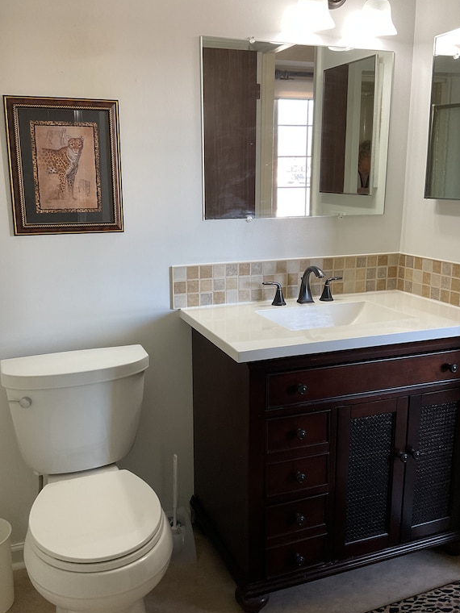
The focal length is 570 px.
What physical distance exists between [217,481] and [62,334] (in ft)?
2.51

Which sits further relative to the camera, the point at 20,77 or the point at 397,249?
the point at 397,249

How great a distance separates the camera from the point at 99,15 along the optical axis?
187cm

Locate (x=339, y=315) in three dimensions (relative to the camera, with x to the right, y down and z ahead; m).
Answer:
(0.43, 0.04, 2.26)

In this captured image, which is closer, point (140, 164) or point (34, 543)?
point (34, 543)

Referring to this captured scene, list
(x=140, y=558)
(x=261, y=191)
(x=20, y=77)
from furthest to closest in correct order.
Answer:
(x=261, y=191), (x=20, y=77), (x=140, y=558)

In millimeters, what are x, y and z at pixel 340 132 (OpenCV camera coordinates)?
(439, -694, 2270)

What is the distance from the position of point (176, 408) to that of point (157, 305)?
0.43 m

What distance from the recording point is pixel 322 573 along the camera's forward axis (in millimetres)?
1922

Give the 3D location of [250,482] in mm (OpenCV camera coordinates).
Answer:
(63, 542, 1762)

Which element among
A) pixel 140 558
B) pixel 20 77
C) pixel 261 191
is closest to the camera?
pixel 140 558

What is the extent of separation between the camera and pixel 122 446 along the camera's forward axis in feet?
6.40

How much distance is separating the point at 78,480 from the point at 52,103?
1.23m

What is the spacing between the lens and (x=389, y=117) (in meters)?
2.34

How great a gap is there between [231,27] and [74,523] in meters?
1.72

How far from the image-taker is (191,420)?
228cm

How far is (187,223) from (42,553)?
1.19 m

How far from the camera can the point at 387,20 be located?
6.88 feet

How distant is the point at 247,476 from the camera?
176 cm

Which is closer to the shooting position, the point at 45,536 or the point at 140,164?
the point at 45,536

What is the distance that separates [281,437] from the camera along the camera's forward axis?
1771mm

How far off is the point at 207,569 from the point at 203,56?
1865 mm

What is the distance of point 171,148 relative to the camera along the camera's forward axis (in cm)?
205
